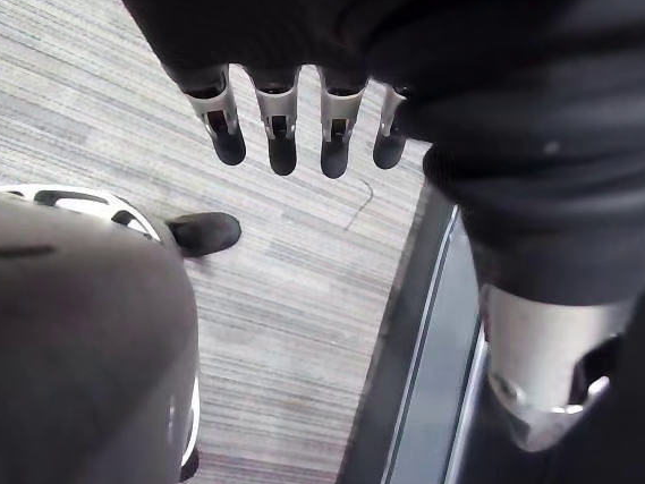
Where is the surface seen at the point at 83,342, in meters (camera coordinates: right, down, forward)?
(-0.067, 0.028, 0.095)

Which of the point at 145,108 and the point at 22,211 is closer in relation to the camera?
the point at 22,211

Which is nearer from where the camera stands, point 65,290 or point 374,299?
point 65,290

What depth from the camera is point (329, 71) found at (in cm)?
10.4

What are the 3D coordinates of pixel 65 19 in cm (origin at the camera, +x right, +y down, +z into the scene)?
(-38.6, -33.3, 51.8)

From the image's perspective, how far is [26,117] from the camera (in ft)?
1.640

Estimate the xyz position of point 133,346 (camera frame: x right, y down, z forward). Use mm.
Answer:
(-63, 35, 113)

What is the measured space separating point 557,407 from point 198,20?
12.3 cm

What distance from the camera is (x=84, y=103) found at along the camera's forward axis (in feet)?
1.720

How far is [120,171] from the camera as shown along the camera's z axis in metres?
0.538

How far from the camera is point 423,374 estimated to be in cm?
55.2

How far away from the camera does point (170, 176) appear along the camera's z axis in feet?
1.840

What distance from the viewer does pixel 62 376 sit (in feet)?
0.279

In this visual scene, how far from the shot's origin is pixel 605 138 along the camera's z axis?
52 mm

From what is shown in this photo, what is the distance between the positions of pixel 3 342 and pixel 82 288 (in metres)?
0.033

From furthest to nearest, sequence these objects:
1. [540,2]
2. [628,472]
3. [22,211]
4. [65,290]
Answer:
[628,472] → [22,211] → [65,290] → [540,2]

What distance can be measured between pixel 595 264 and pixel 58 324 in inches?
5.01

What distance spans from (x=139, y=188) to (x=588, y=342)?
0.596 metres

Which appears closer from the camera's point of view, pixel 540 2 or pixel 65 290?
pixel 540 2

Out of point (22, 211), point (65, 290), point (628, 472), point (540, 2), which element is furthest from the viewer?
point (628, 472)

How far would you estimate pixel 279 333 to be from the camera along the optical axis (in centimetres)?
61.1

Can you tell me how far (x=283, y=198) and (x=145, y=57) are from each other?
30.9cm

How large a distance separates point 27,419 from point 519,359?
0.113 m
